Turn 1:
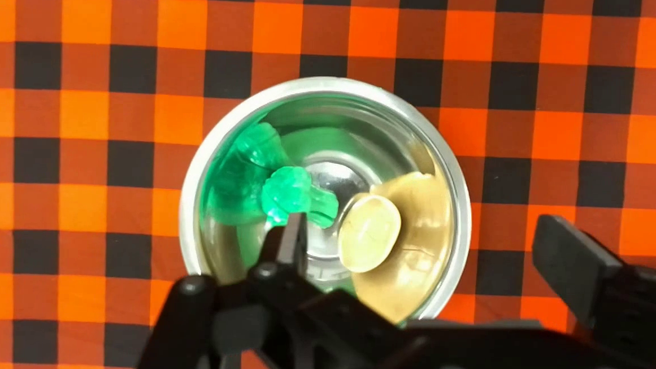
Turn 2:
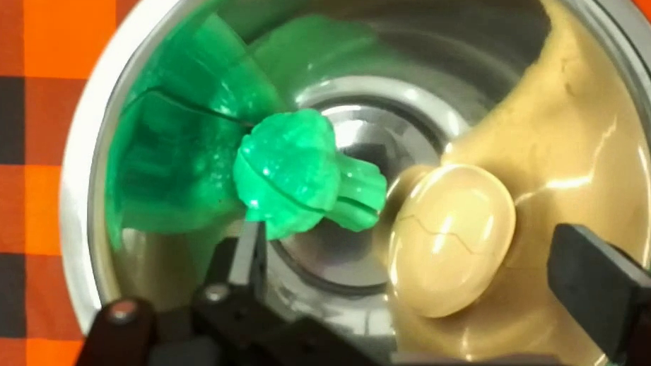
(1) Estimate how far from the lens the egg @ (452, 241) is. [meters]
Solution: 0.195
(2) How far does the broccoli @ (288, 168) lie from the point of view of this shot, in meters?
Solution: 0.185
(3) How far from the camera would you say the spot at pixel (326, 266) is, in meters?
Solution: 0.235
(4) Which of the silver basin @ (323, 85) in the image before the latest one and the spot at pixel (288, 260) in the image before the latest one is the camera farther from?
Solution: silver basin @ (323, 85) in the image before the latest one
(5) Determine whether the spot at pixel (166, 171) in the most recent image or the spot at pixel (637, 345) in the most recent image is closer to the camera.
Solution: spot at pixel (637, 345) in the most recent image
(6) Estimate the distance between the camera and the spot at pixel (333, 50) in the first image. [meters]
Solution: 0.354
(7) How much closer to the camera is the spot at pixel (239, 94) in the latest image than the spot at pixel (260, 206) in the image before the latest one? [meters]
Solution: 0.145
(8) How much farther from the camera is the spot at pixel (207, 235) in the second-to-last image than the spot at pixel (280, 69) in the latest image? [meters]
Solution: 0.098
